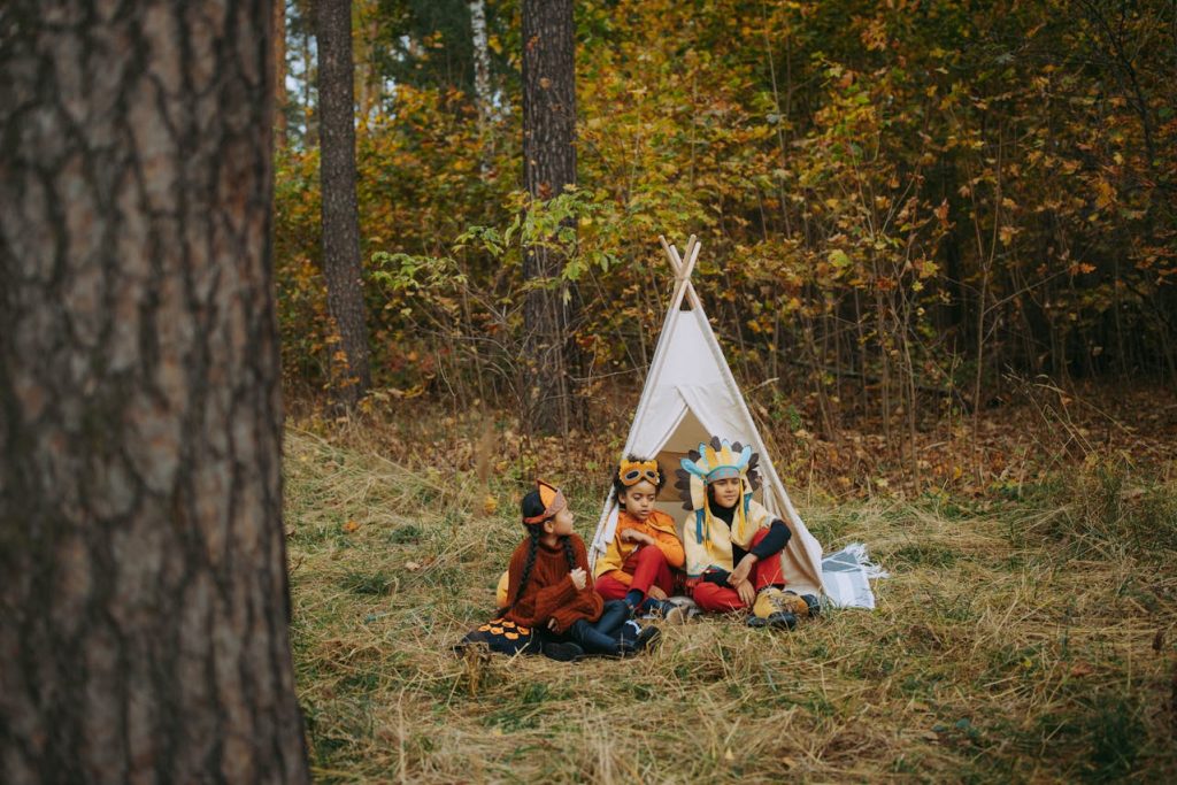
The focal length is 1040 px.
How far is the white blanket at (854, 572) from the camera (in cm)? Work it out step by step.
Opposite edges: (854, 542), (854, 609)
Actual size ≈ 29.9 cm
Size in the image = 609 − 542 = 67 px
Distance from the camera = focal length × actual size / size in the image = 1040 × 29.9 / 67 = 464.1 cm
